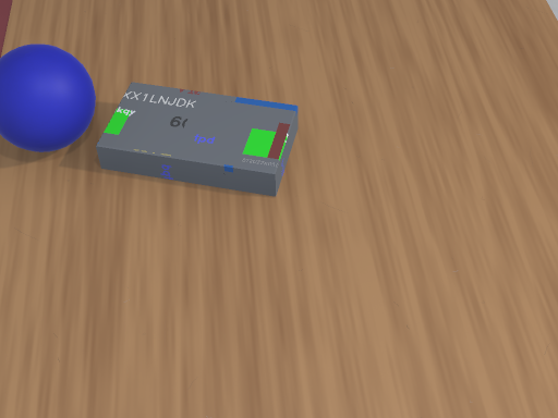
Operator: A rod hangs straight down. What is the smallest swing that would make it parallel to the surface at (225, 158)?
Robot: 89°
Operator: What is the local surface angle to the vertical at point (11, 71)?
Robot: 66°
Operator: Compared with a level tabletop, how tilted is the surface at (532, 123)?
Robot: 0°
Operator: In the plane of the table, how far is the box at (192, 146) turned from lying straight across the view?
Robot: 13°
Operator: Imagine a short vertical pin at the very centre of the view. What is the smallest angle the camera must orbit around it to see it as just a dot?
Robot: 42°
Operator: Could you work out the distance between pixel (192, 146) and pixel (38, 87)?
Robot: 9.5 centimetres
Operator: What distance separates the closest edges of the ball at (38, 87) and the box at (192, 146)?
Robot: 1.1 centimetres
